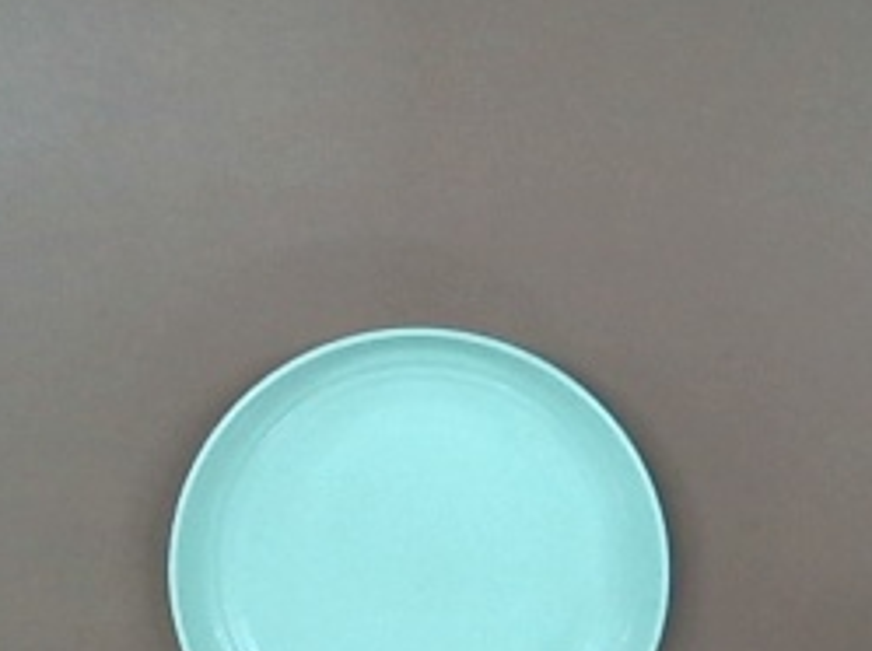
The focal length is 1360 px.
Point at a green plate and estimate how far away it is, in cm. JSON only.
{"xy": [418, 572], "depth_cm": 56.0}
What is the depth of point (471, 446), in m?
0.551
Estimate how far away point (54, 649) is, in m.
0.570
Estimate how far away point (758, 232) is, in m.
0.544
